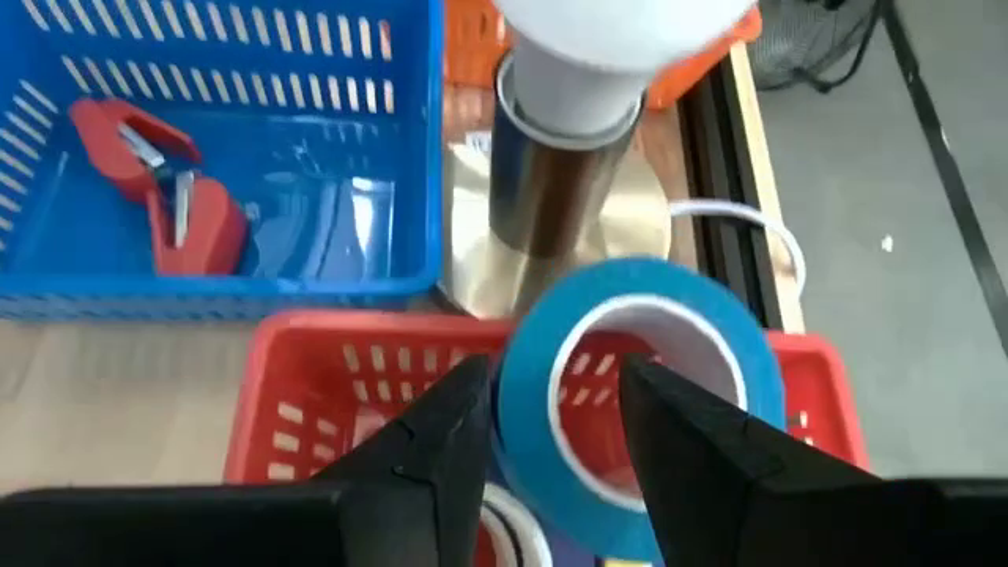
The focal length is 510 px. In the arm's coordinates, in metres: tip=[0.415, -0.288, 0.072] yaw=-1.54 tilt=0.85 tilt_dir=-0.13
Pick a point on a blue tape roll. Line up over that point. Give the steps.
Blue tape roll: at (638, 296)
Spot straight below the gripper: (563, 370)
Offset right in the image ≈ 0.015 m
Offset up in the image ≈ 0.015 m
Image right, in the arm's axes = (cos(yaw), sin(yaw)) = (cos(-1.54), sin(-1.54)) = (0.031, -1.000)
Image up, in the arm's axes = (-sin(yaw), cos(yaw)) = (1.000, 0.031)
Move = offset right × image right + offset up × image up = 0.015 × (0.031, -1.000) + 0.015 × (1.000, 0.031) = (0.015, -0.015) m
Goal = tip + move = (0.415, -0.288) + (0.015, -0.015) = (0.430, -0.303) m
Distance to move = √(0.015² + (-0.015)²) = 0.021 m
Lined up before the move (within 0.02 m)? 0.021 ≥ 0.02, so no
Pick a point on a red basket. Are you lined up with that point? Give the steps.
Red basket: at (344, 364)
Spot straight below the gripper: (563, 370)
Offset right in the image ≈ -0.051 m
Offset up in the image ≈ 0.010 m
Image right, in the arm's axes = (cos(yaw), sin(yaw)) = (cos(-1.54), sin(-1.54)) = (0.031, -1.000)
Image up, in the arm's axes = (-sin(yaw), cos(yaw)) = (1.000, 0.031)
Move = offset right × image right + offset up × image up = -0.051 × (0.031, -1.000) + 0.010 × (1.000, 0.031) = (0.008, 0.051) m
Goal = tip + move = (0.415, -0.288) + (0.008, 0.051) = (0.423, -0.237) m
Distance to move = √(0.008² + 0.051²) = 0.052 m
Lined up (within 0.02 m)? 0.052 ≥ 0.02, so no
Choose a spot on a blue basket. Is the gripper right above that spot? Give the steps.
Blue basket: at (295, 81)
Spot straight below the gripper: (563, 370)
Offset right in the image ≈ -0.087 m
Offset up in the image ≈ 0.125 m
Image right, in the arm's axes = (cos(yaw), sin(yaw)) = (cos(-1.54), sin(-1.54)) = (0.031, -1.000)
Image up, in the arm's axes = (-sin(yaw), cos(yaw)) = (1.000, 0.031)
Move = offset right × image right + offset up × image up = -0.087 × (0.031, -1.000) + 0.125 × (1.000, 0.031) = (0.122, 0.091) m
Goal = tip + move = (0.415, -0.288) + (0.122, 0.091) = (0.537, -0.197) m
Distance to move = √(0.122² + 0.091²) = 0.152 m
Lined up (within 0.02 m)? 0.152 ≥ 0.02, so no
